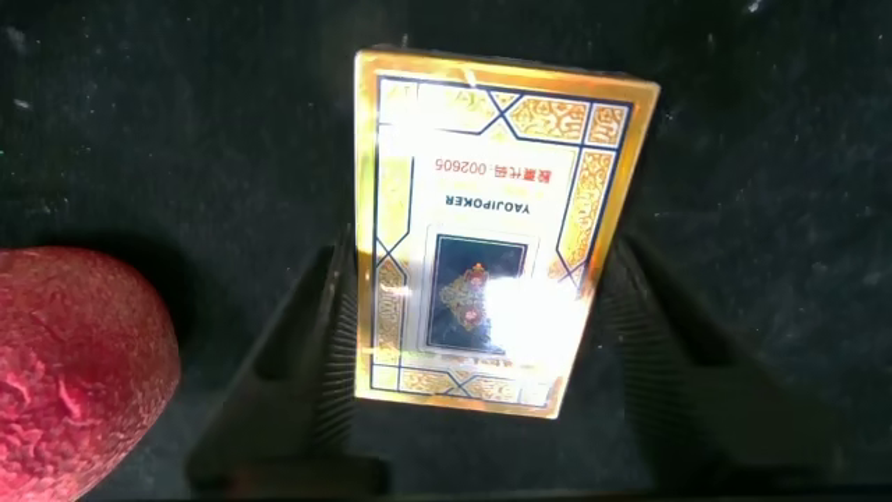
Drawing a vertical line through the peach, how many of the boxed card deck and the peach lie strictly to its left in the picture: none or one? none
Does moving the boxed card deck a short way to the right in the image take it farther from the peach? yes
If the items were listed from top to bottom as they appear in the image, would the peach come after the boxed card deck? yes
